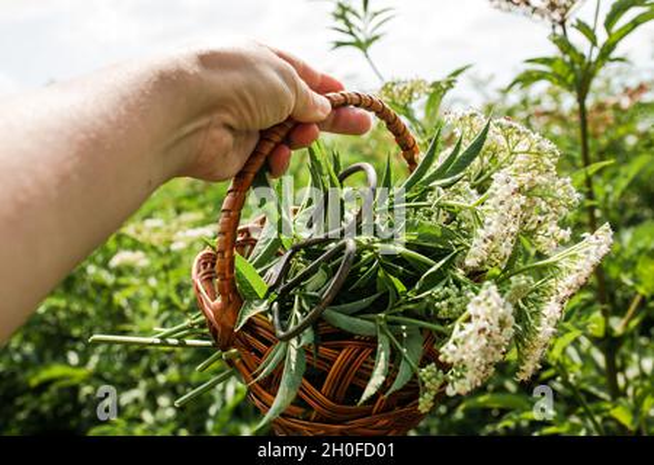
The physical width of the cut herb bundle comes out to 0.226 meters.
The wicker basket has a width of 0.174 meters.
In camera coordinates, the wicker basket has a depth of 1.036 meters.
